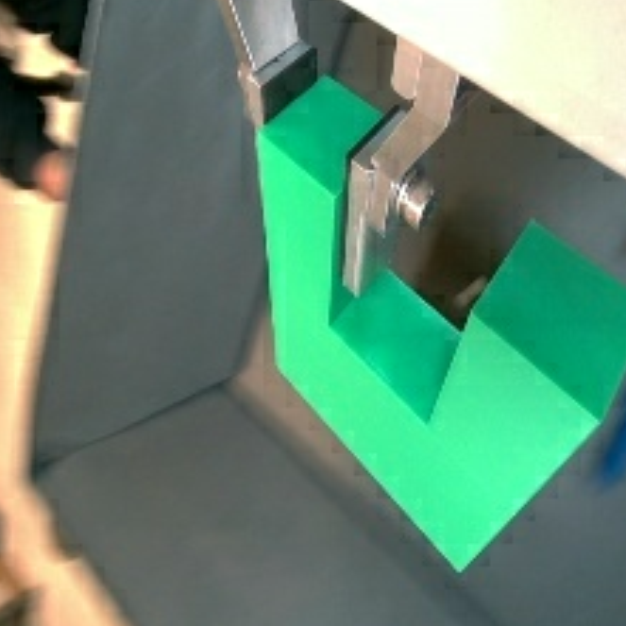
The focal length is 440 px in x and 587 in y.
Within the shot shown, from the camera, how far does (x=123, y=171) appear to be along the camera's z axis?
418mm

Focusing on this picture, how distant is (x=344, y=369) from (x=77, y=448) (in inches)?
17.59

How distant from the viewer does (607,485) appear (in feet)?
1.172

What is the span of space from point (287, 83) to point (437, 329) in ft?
0.257

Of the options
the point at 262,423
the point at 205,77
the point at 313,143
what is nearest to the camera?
the point at 313,143

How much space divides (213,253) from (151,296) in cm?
7.4

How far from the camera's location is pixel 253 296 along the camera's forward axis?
48.7 centimetres

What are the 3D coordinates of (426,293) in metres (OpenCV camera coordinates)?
(0.103, -0.014, 0.406)

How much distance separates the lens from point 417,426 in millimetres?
139

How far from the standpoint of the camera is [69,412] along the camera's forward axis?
0.475m

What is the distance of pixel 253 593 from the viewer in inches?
16.62

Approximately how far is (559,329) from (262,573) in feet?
1.286

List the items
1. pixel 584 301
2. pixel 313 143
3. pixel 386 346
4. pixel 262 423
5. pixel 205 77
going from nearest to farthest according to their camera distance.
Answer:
1. pixel 584 301
2. pixel 313 143
3. pixel 386 346
4. pixel 205 77
5. pixel 262 423

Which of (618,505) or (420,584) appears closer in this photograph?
(618,505)

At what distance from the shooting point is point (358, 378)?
15.2 cm

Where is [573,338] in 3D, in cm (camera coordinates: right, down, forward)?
(6.0, 0.4, 10.2)

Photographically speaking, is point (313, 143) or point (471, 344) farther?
point (313, 143)

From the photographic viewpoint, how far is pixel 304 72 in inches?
5.35

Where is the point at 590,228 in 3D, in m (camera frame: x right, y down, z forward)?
(0.218, -0.050, 0.351)

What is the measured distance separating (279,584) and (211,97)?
14.05 inches

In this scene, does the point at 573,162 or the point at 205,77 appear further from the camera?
the point at 205,77

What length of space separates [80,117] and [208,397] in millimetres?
257

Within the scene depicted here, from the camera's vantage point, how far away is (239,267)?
0.473m
